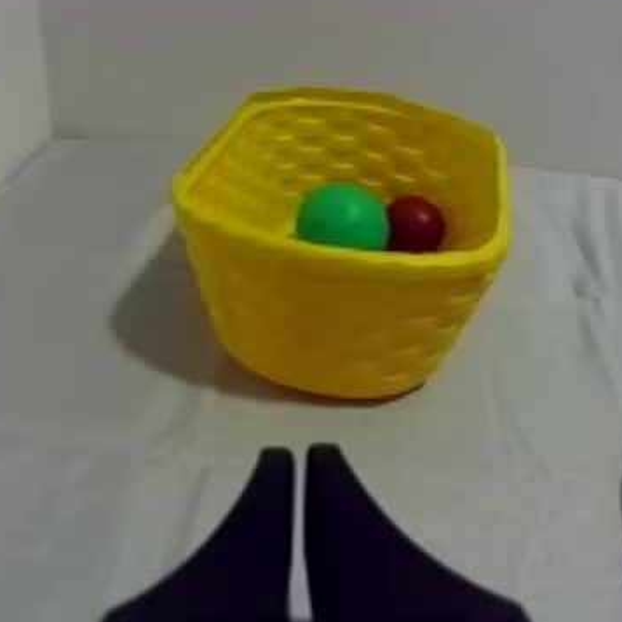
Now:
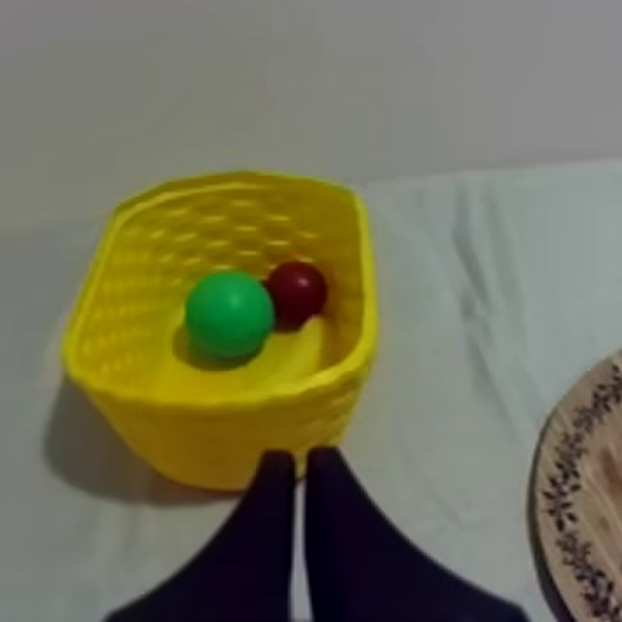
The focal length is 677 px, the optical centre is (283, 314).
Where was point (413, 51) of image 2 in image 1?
[564, 43]
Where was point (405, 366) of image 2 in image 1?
[511, 322]
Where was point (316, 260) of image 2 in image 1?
[438, 202]
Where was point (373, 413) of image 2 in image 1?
[473, 356]
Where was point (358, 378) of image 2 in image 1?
[483, 278]
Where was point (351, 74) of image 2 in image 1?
[500, 51]
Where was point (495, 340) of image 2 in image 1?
[606, 320]
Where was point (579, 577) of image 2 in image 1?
out of view
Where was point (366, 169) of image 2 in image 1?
hidden
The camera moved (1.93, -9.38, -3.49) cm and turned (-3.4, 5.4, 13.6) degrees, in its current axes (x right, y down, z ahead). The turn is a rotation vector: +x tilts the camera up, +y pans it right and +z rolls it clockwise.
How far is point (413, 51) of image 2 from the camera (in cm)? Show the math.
Same point in image 1: (564, 43)
Lens distortion: too large to triangulate
Depth by eye ≈ 62.4 cm
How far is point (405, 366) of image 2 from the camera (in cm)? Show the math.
Same point in image 1: (511, 322)
Lens distortion: too large to triangulate
Depth by eye ≈ 50.3 cm
